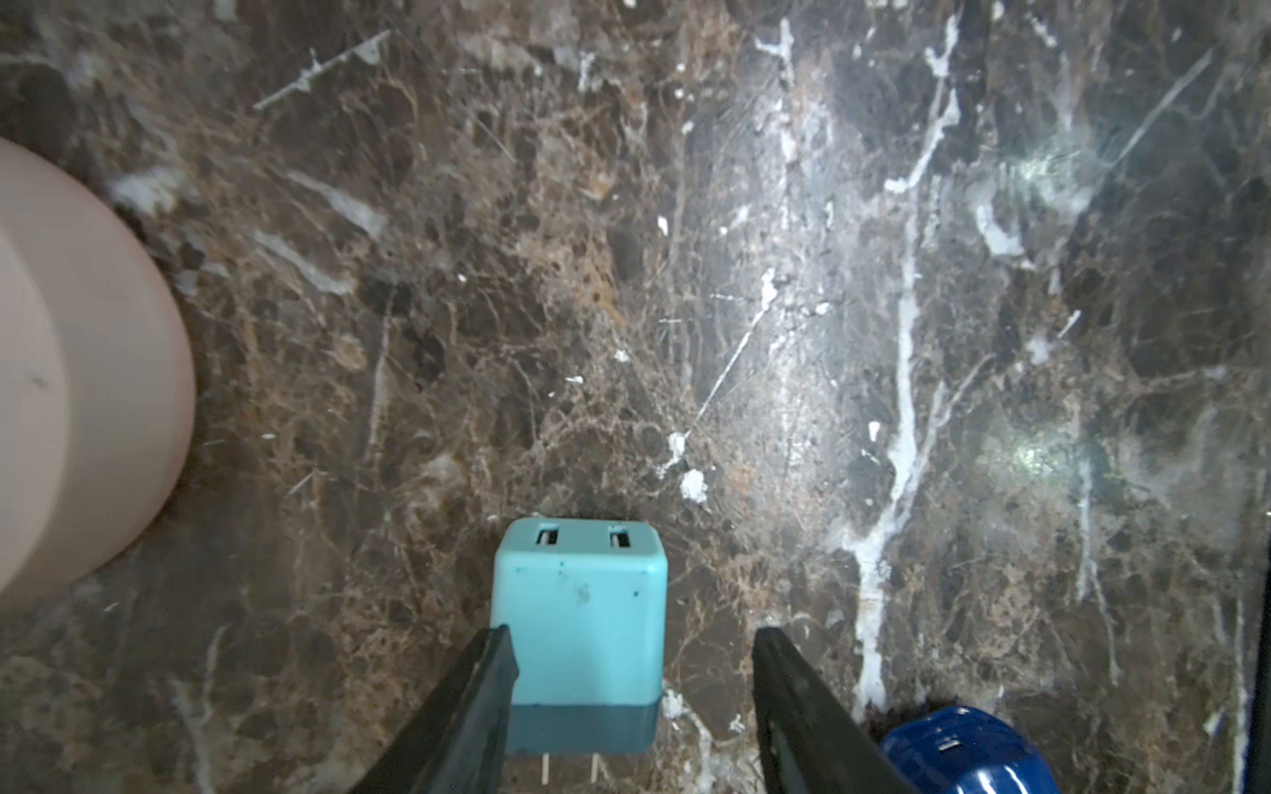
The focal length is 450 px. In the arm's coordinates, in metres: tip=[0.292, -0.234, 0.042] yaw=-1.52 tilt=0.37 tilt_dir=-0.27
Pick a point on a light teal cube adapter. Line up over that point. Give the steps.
Light teal cube adapter: at (580, 574)
Going straight down, the gripper lands at: (628, 632)
Offset right in the image ~ -0.010 m
Offset up in the image ~ 0.013 m
Image right, in the arm's axes = (cos(yaw), sin(yaw)) = (cos(-1.52), sin(-1.52)) = (0.051, -0.999)
Image up, in the arm's axes = (-sin(yaw), cos(yaw)) = (0.999, 0.051)
Move = offset right * image right + offset up * image up = -0.010 * (0.051, -0.999) + 0.013 * (0.999, 0.051) = (0.012, 0.011) m
New position = tip + move = (0.292, -0.234) + (0.012, 0.011) = (0.304, -0.223) m
Distance to move = sqrt(0.012**2 + 0.011**2) = 0.016 m
Lined up before moving (within 0.02 m)? 0.016 < 0.02, so yes
